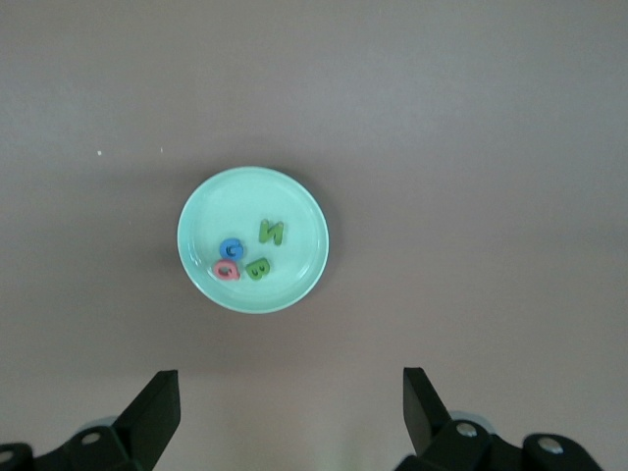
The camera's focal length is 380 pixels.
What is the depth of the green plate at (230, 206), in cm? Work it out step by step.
Physical size ≈ 19.7 cm
Edge pixels: (199, 186), (306, 293)
Size in pixels = sqrt((306 - 199)^2 + (293 - 186)^2) = 151 px
Distance from the camera = focal length * physical size / size in pixels = 380 * 19.7 / 151 = 49.6 cm
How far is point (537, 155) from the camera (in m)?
0.490
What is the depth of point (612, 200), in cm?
50.5
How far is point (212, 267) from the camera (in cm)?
52.5
